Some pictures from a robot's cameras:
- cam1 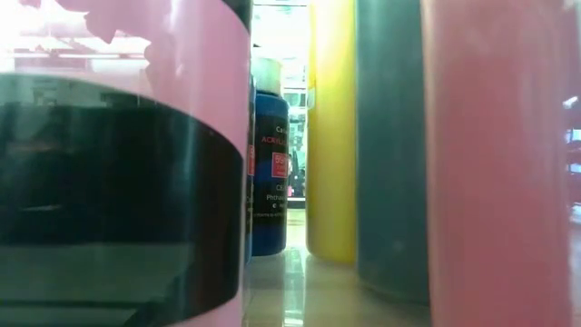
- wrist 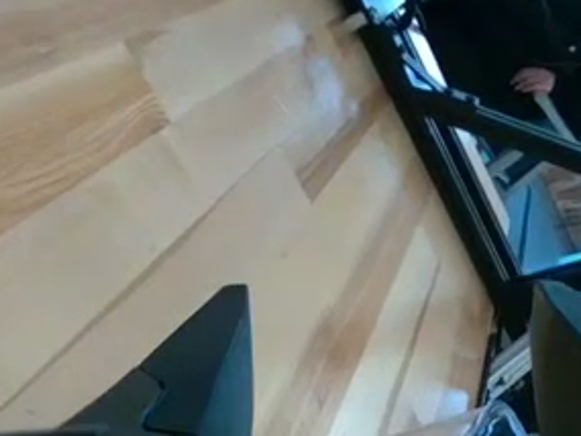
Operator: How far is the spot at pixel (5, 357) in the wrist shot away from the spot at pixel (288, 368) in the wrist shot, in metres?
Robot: 0.156
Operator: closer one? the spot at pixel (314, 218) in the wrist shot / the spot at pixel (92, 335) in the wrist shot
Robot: spot at pixel (92, 335) in the wrist shot
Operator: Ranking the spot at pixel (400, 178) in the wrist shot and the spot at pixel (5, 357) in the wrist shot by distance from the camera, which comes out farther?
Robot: spot at pixel (400, 178) in the wrist shot
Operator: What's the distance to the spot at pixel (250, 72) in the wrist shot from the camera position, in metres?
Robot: 0.402
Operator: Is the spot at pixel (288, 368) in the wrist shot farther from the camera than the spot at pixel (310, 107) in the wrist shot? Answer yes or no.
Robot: No.
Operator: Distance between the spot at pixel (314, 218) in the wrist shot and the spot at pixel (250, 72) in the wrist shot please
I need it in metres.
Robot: 0.098
